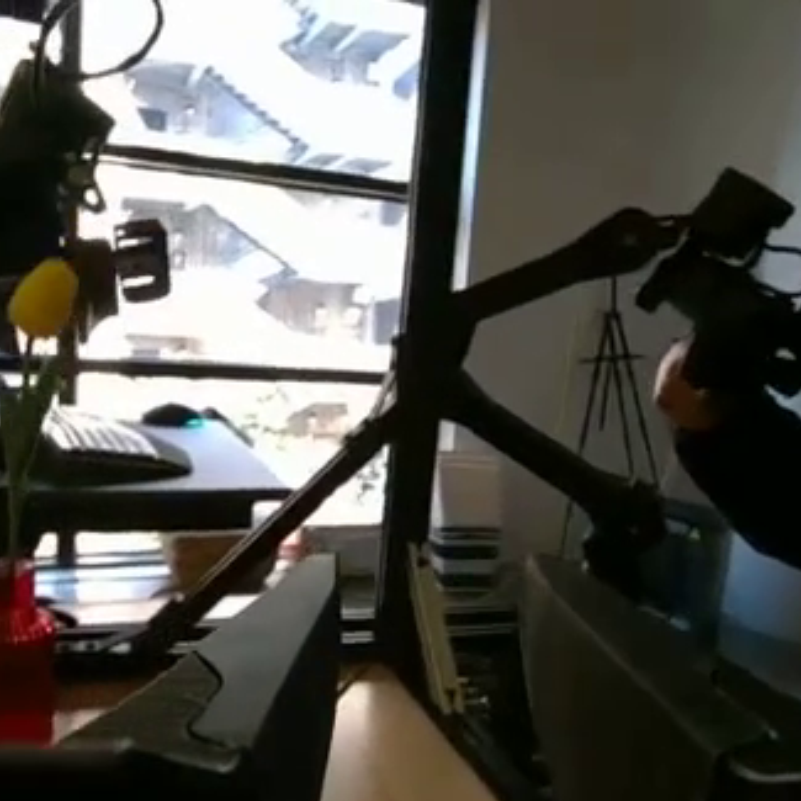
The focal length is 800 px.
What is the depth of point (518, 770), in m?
0.563
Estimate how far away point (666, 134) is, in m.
3.142
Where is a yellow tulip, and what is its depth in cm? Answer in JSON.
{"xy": [45, 292], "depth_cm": 46.0}
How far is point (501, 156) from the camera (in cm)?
329.0
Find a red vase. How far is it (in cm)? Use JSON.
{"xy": [6, 637], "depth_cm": 52.5}
